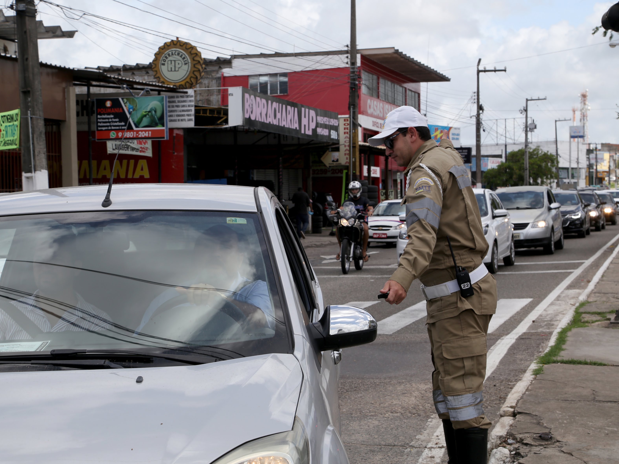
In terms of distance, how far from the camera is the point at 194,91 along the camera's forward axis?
100.0 feet

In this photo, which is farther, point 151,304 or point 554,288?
point 554,288

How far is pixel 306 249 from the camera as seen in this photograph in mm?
22109

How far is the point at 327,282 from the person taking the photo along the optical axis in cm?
1392

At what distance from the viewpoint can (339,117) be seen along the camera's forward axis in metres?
32.9

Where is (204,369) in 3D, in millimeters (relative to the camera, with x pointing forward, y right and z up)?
(2330, -347, -457)

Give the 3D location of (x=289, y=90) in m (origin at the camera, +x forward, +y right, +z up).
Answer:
(41.19, -1.20, 8.30)

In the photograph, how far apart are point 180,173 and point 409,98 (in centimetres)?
2802

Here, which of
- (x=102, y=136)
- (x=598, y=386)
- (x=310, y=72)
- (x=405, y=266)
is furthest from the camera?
(x=310, y=72)

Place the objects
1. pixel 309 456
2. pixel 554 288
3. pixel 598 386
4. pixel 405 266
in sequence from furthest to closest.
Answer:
1. pixel 554 288
2. pixel 598 386
3. pixel 405 266
4. pixel 309 456

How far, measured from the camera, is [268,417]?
6.82 feet

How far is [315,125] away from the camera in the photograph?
92.3 ft

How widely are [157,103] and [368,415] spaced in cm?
1692

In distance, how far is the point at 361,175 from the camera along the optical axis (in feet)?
115

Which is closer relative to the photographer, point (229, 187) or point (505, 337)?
point (229, 187)

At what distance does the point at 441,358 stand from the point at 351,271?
480 inches

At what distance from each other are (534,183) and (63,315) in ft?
268

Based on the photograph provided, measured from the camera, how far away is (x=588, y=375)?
5.89m

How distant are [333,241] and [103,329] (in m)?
23.2

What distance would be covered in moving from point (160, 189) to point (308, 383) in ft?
4.71

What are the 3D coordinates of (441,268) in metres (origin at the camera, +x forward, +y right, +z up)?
(3.54, 0.67, -0.18)

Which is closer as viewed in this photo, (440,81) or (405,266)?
(405,266)

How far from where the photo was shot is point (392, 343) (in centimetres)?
806
